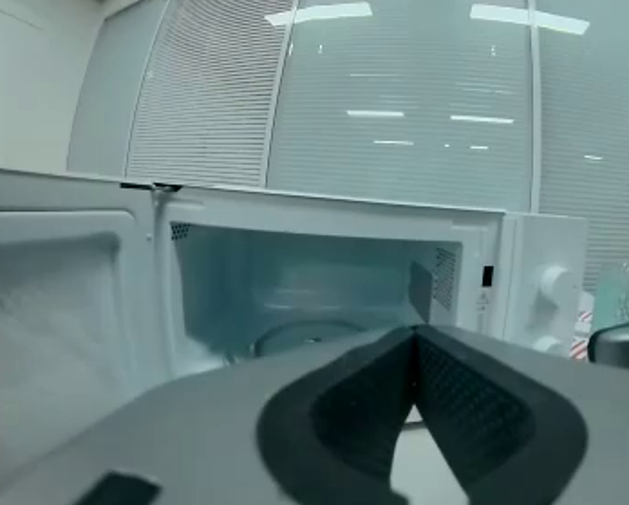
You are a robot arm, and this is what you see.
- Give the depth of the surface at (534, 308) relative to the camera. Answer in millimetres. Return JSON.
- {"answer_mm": 210}
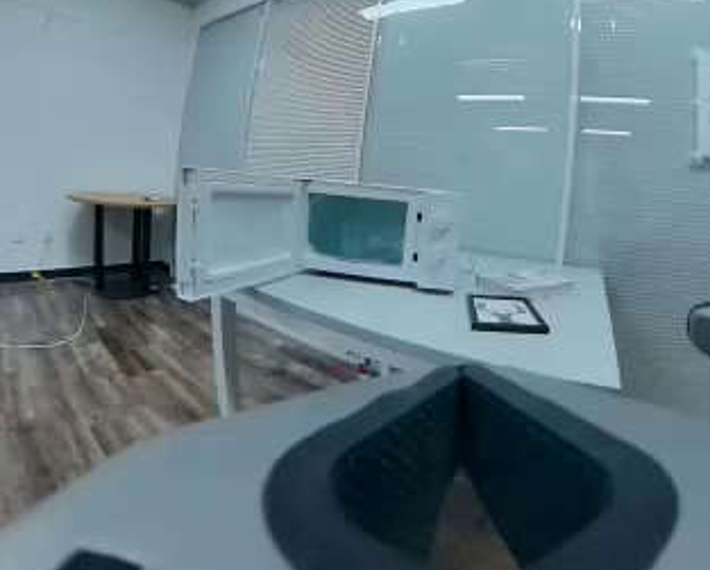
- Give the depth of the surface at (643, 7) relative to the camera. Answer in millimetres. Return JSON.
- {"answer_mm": 769}
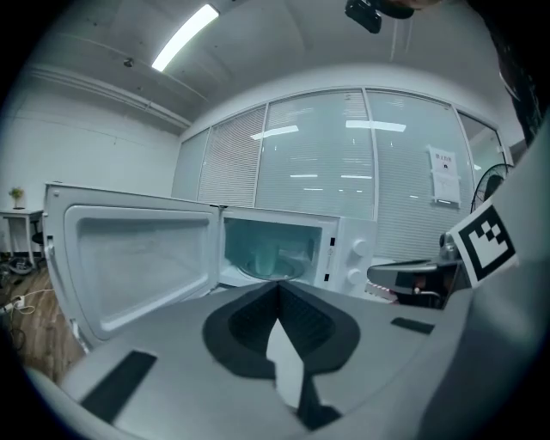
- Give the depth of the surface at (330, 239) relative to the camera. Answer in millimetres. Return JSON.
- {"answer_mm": 328}
